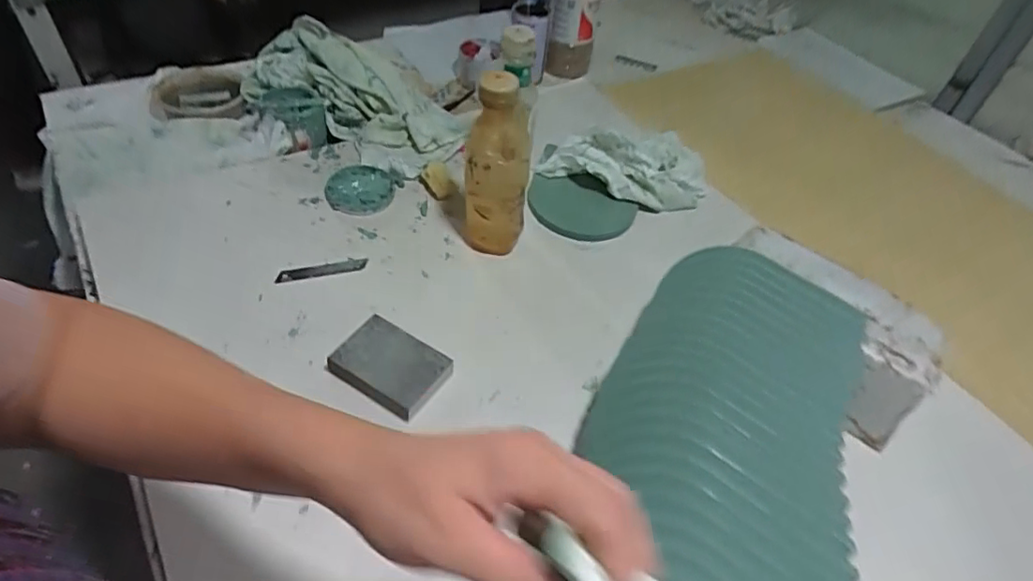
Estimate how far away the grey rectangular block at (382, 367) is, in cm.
56.2
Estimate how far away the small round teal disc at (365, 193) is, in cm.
73.7
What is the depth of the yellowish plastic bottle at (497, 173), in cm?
62.6
